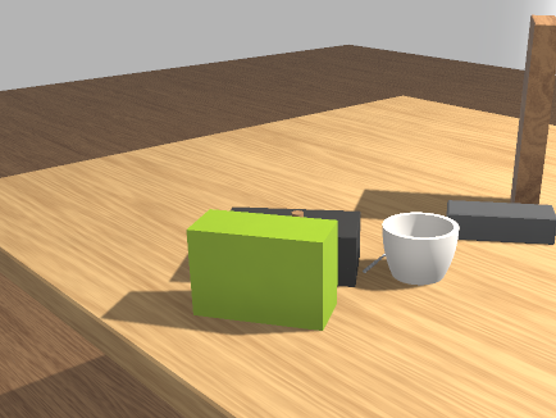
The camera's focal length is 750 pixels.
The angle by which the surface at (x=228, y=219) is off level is 0 deg.
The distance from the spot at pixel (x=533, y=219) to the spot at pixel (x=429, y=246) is 5.8 inches.
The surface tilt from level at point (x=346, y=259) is 90 deg.
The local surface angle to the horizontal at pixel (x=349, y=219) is 0 deg.
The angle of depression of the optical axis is 20 deg.
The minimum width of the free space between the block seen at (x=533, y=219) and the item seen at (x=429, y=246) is 2.2 inches.
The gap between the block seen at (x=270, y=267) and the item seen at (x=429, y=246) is 2.3 inches.
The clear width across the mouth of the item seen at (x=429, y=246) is 2.1 inches.
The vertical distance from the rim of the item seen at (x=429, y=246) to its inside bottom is 1.6 inches.
